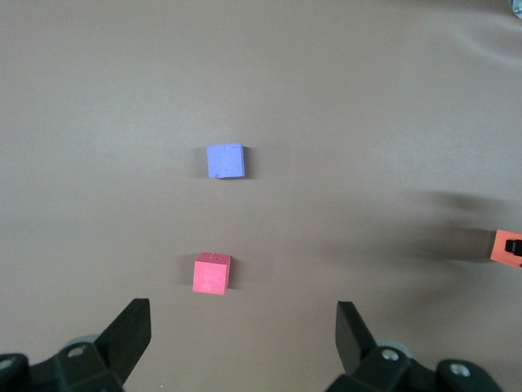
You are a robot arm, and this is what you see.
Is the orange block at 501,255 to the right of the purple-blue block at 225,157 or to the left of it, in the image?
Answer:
right
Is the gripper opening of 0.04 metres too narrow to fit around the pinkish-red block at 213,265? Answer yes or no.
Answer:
yes
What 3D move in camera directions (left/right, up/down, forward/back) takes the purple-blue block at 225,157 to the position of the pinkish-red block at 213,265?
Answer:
left by 0.025 metres, down by 0.198 metres, forward by 0.019 metres
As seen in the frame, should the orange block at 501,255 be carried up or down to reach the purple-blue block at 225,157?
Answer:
up
